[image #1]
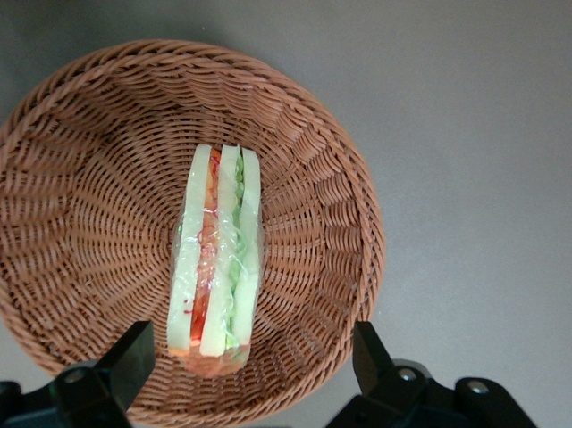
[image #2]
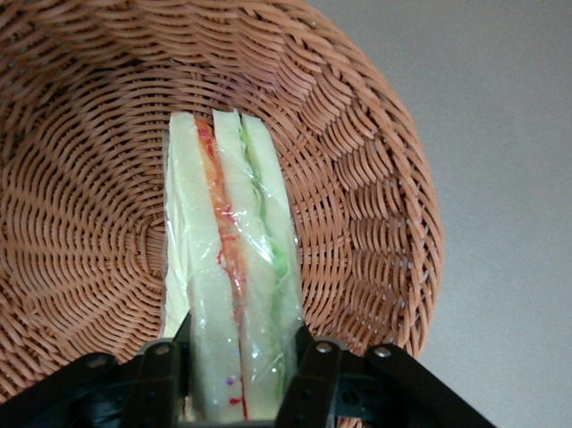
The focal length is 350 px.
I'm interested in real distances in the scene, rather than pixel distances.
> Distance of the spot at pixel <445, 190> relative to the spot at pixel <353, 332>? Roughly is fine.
4 inches.
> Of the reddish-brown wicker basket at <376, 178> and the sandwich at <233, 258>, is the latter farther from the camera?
No.
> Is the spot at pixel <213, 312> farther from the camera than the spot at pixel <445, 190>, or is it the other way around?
The spot at pixel <445, 190>.
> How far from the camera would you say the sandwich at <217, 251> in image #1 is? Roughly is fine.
8 inches.
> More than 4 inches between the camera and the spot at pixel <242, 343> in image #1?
Yes.
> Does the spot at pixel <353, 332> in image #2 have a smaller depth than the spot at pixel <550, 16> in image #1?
Yes.
